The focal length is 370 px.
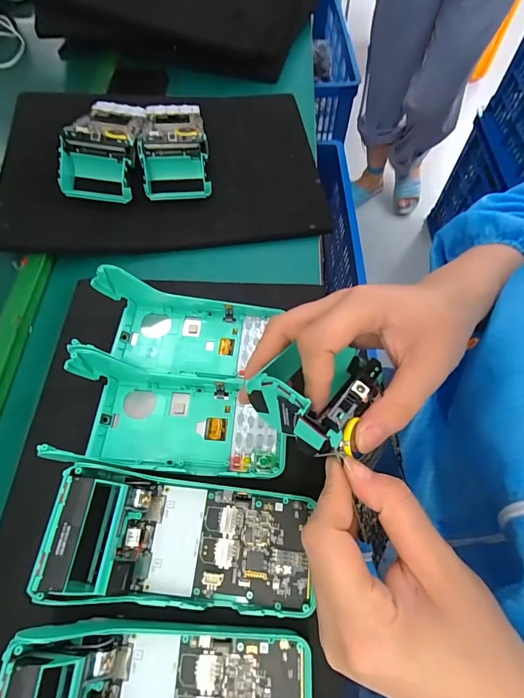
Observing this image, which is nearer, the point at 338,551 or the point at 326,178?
the point at 338,551

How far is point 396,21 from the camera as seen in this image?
925 millimetres

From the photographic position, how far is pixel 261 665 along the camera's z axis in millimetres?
231

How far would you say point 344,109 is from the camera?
119.6 cm

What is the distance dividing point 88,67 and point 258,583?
682 millimetres

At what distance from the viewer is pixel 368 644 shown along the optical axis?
0.14 meters

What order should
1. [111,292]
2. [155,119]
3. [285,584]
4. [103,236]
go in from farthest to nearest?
1. [155,119]
2. [103,236]
3. [111,292]
4. [285,584]

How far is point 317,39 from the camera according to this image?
1400 millimetres

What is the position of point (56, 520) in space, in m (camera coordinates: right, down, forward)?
(-0.120, 0.100, 0.218)

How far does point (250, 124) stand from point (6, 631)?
55.5 centimetres

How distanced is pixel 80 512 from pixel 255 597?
0.13m

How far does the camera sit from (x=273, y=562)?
0.840 feet

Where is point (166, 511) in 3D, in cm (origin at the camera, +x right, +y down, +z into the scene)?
(-6.9, 11.8, 27.0)

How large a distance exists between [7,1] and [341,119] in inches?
36.81

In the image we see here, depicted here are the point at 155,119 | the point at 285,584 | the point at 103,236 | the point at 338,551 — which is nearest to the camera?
the point at 338,551

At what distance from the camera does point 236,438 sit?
0.981 ft

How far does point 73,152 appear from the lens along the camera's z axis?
1.278 feet

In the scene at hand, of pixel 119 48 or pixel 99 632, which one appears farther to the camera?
pixel 119 48

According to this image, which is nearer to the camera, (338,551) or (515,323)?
(338,551)

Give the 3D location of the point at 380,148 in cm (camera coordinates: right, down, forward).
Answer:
(40.8, -68.8, 128.4)

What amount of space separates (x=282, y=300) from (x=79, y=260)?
21.7 cm

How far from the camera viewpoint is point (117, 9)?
48.9 cm

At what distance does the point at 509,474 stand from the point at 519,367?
0.211 ft
